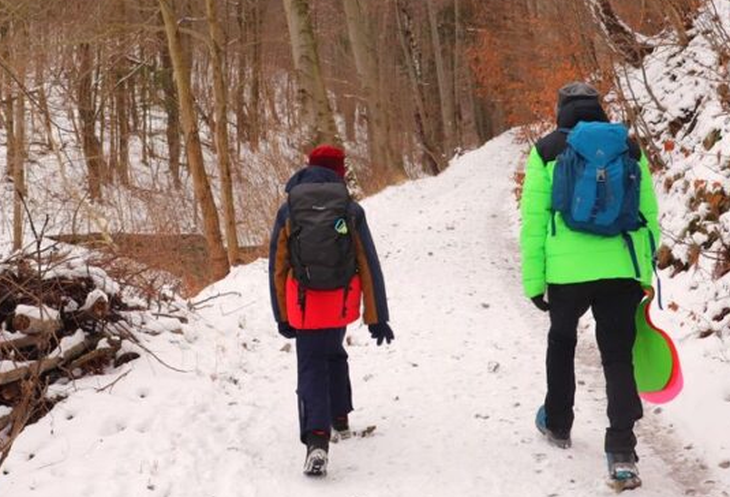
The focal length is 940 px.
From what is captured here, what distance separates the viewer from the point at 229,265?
1416cm

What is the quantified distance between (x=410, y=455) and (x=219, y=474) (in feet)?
3.77

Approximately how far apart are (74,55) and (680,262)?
462 inches

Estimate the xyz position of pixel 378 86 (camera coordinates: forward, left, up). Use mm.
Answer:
(20031, -289, 3496)

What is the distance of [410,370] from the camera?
748cm

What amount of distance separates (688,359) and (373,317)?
103 inches

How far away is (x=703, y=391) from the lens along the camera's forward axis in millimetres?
6285

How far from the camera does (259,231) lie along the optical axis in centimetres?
1796

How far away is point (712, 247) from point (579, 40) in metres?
5.27

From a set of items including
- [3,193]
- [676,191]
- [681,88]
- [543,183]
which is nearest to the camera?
[543,183]

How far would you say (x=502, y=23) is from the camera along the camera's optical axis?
26233mm

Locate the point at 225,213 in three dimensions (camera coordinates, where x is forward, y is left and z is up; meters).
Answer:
(14.37, 2.16, 0.54)

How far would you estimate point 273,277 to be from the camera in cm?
545

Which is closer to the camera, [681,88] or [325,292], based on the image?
[325,292]

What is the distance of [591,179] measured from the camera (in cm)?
488

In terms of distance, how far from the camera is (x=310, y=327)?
5.44 m

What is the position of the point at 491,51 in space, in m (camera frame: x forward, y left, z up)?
(27.21, -3.70, 5.77)

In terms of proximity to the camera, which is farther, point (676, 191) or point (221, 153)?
point (221, 153)

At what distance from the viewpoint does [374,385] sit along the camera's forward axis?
7.17 metres

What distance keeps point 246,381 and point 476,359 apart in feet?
6.14

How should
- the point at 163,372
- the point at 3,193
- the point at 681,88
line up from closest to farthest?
the point at 163,372 < the point at 681,88 < the point at 3,193

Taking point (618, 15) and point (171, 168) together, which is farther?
point (171, 168)

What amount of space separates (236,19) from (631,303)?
2840 centimetres
